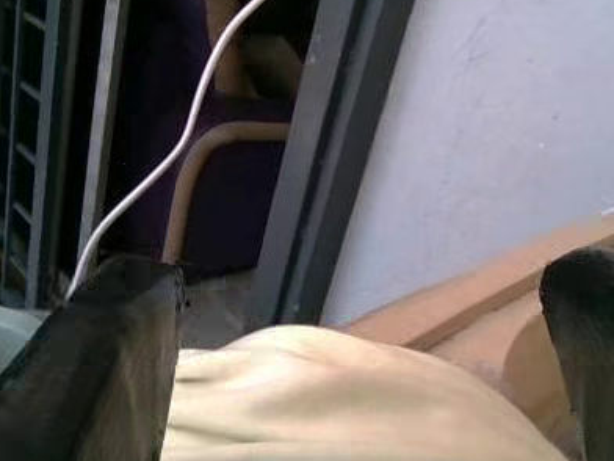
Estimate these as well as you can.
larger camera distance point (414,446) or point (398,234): point (398,234)
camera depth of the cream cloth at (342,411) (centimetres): 14.8
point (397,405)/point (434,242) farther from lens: point (434,242)
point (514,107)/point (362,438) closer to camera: point (362,438)
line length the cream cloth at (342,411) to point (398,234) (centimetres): 55.1
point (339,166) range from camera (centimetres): 68.9
